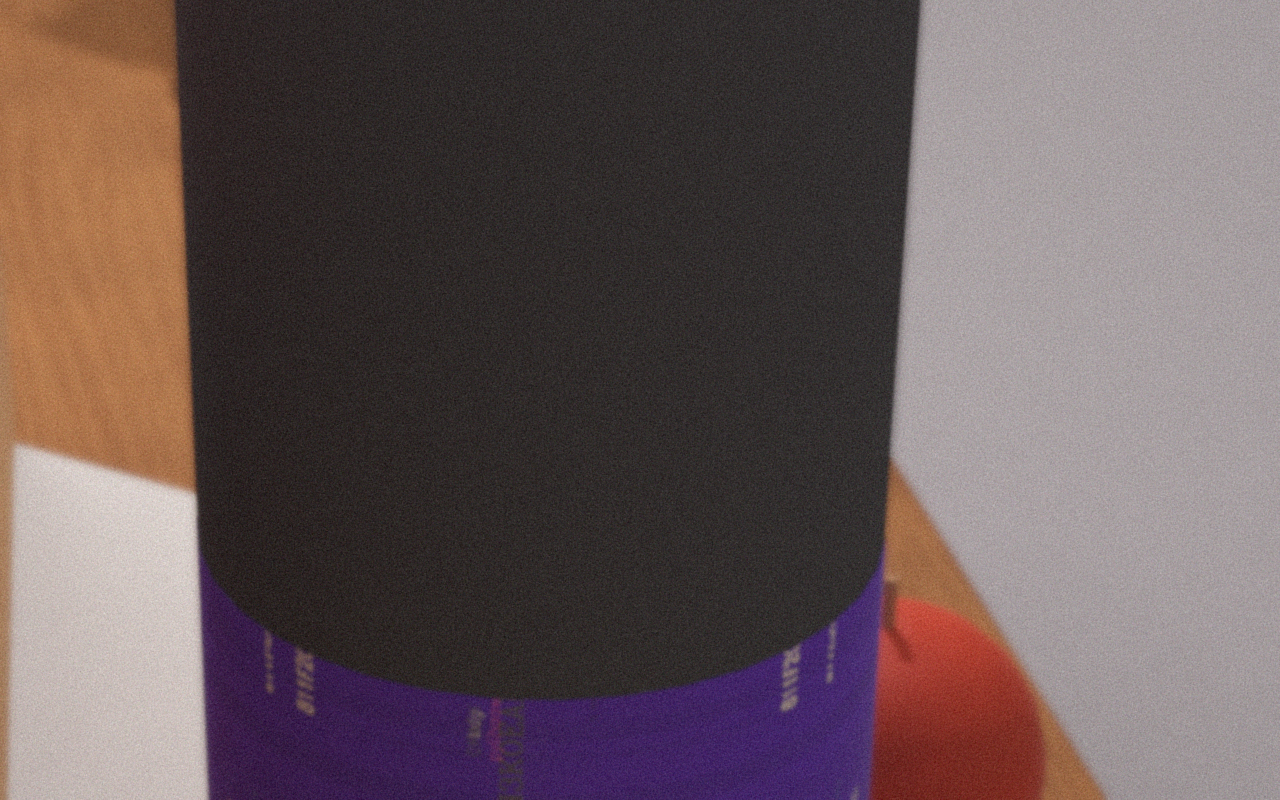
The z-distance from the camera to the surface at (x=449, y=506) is 14.8 in.
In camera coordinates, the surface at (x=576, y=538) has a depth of 14.9 in.
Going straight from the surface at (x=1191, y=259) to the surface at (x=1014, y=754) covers 77.4 in.
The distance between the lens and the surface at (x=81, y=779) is 25.3 in.
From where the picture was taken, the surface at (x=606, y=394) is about 14.5 in away.
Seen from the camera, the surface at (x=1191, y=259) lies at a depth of 98.9 in.
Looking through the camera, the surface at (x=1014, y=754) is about 23.1 in away.
